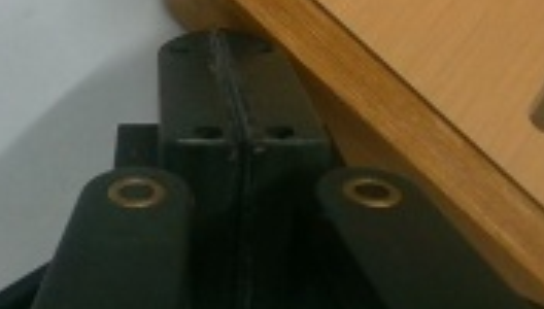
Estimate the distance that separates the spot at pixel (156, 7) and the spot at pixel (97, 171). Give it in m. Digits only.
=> 0.030
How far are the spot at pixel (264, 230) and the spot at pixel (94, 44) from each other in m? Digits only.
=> 0.046
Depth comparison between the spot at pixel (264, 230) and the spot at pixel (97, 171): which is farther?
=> spot at pixel (97, 171)
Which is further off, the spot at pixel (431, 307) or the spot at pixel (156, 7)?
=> spot at pixel (156, 7)
